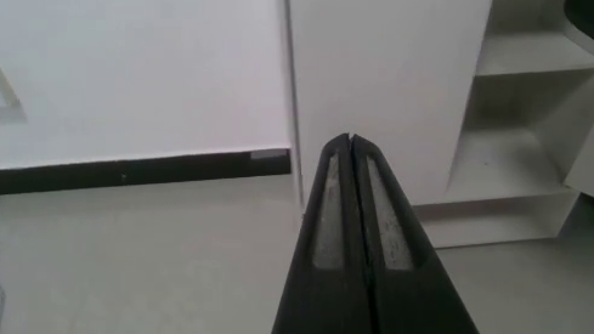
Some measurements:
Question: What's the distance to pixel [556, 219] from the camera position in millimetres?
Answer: ~823 millimetres

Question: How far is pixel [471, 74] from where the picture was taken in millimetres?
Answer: ~573 millimetres

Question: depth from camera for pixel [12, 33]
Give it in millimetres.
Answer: ~778 millimetres

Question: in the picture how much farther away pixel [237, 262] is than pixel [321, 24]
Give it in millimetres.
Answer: ~315 millimetres

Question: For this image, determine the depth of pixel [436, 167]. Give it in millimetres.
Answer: ~682 millimetres

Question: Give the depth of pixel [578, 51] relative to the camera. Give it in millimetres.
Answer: ~670 millimetres

